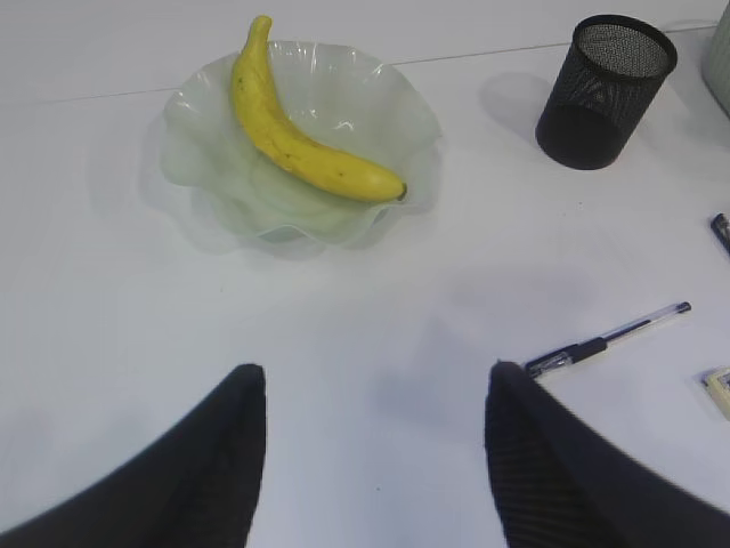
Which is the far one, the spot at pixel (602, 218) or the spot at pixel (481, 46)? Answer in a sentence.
Of the spot at pixel (602, 218) and the spot at pixel (481, 46), the one sitting further away is the spot at pixel (481, 46).
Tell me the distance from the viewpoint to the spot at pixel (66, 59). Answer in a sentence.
Judging by eye, the spot at pixel (66, 59) is 21.7 inches from the camera.
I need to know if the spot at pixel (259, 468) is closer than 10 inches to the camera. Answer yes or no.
yes
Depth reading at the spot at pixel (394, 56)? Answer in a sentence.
The spot at pixel (394, 56) is at a depth of 23.1 inches.
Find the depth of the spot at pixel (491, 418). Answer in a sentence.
The camera depth at the spot at pixel (491, 418) is 4.5 inches.
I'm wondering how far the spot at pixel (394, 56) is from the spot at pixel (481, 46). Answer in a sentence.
The spot at pixel (481, 46) and the spot at pixel (394, 56) are 3.9 inches apart.
